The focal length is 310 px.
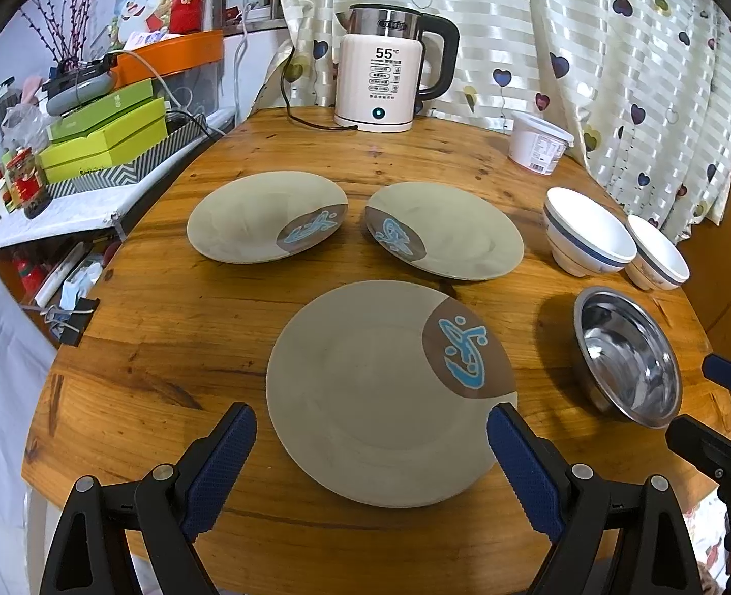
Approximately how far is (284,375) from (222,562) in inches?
4.54

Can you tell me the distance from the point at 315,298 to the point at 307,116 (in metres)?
0.482

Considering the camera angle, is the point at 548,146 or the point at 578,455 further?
the point at 548,146

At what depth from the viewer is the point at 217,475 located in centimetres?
7.2

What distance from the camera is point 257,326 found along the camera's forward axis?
8.09 inches

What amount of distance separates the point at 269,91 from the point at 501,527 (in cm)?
75.2

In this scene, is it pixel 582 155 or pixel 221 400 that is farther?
pixel 582 155

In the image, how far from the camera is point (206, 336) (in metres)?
0.196

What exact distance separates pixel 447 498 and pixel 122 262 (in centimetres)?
33.3

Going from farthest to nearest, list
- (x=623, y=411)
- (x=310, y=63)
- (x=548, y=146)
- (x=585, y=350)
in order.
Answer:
1. (x=310, y=63)
2. (x=548, y=146)
3. (x=585, y=350)
4. (x=623, y=411)

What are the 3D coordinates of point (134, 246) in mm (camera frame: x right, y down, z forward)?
(-239, -58, 256)

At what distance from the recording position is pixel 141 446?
0.138 metres

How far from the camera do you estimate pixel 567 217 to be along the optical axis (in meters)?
0.267

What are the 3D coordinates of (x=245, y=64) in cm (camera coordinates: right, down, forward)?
(-28.7, -56.8, 55.7)

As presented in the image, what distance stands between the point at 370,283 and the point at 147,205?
412 millimetres

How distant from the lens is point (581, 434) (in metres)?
0.163

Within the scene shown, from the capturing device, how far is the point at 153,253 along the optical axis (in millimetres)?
250

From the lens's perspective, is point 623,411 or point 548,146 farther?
point 548,146

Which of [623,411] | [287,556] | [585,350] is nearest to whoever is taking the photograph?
[287,556]

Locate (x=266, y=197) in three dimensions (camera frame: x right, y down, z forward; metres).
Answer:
(-0.099, -0.102, 0.292)

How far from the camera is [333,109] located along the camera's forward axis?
1.910 feet

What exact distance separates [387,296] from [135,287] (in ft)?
0.714

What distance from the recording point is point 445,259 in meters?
0.249
